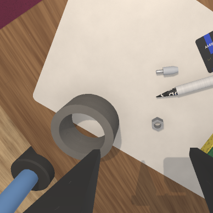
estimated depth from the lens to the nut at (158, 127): 28cm
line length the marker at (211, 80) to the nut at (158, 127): 11cm
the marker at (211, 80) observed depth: 22cm
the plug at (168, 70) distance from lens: 24cm
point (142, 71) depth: 26cm
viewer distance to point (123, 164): 35cm
